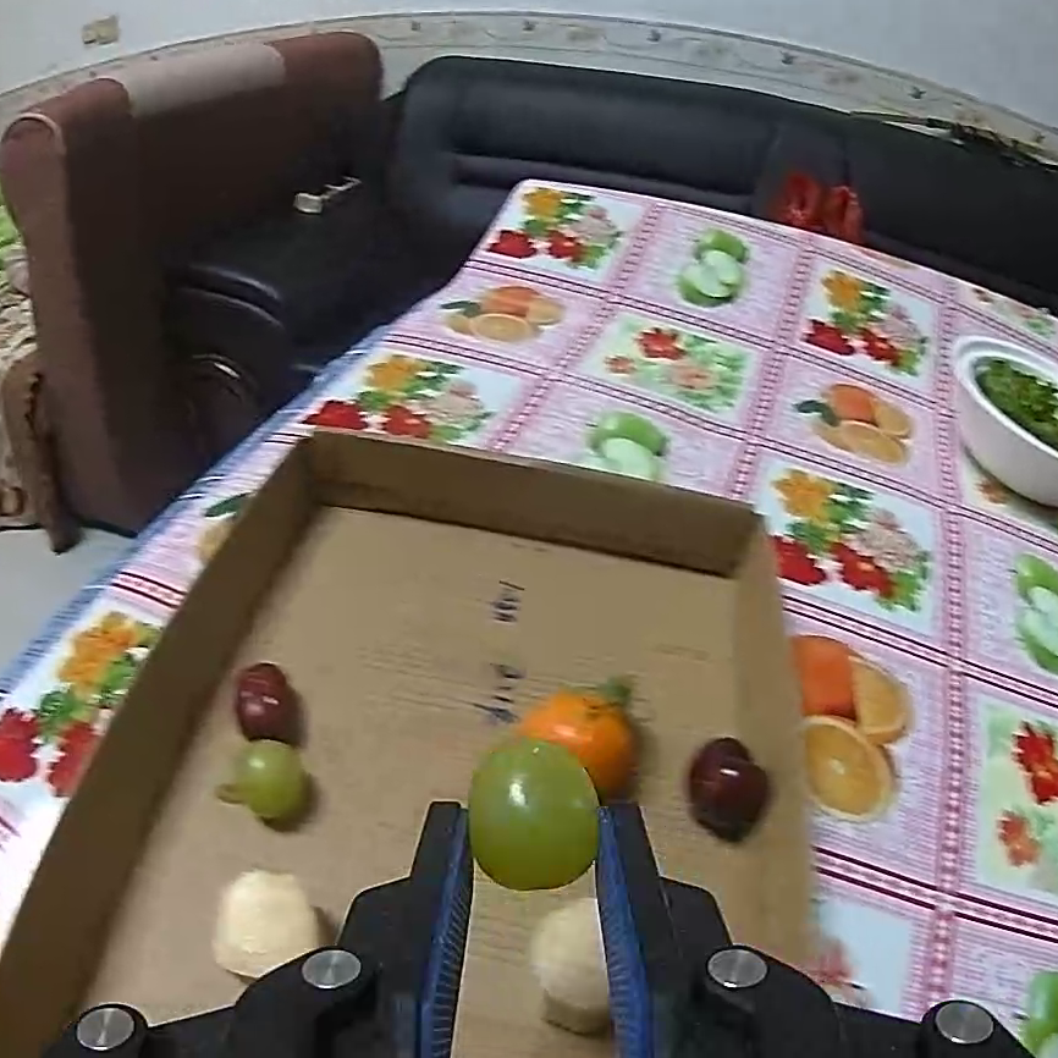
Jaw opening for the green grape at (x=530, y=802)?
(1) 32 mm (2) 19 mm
(2) 19 mm
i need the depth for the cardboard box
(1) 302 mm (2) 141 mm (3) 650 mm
(1) 302 mm
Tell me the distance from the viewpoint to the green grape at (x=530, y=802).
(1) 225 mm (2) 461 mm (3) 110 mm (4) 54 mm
(3) 110 mm
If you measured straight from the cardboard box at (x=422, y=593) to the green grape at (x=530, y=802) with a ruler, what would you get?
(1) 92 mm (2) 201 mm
(2) 201 mm
